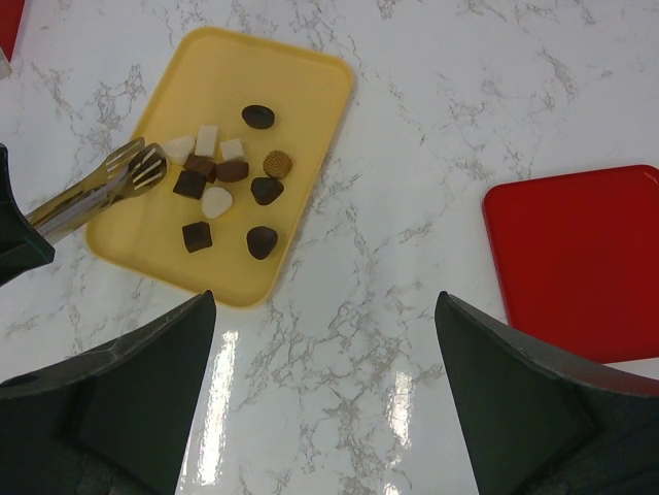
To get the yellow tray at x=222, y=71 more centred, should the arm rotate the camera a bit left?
Yes.
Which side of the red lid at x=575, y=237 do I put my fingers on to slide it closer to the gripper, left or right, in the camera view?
Right.
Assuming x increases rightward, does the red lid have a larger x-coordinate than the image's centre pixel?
Yes.
